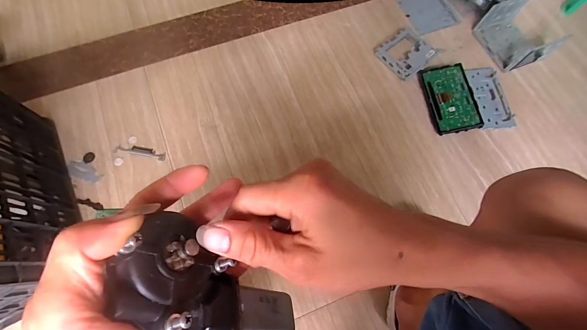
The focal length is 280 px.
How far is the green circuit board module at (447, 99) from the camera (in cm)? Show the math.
Opposite edges: (438, 67), (458, 132)
Actual size ≈ 18.6 cm
Apparent size = √((458 − 438)² + (132 − 67)²) = 68 px
Depth = focal length × actual size / apparent size = 280 × 18.6 / 68 = 76.6 cm
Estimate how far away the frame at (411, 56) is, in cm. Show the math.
Opposite edges: (374, 53), (443, 50)
Actual size ≈ 20.4 cm
Apparent size = √((443 − 374)² + (53 − 50)²) = 69 px
Depth = focal length × actual size / apparent size = 280 × 20.4 / 69 = 82.8 cm
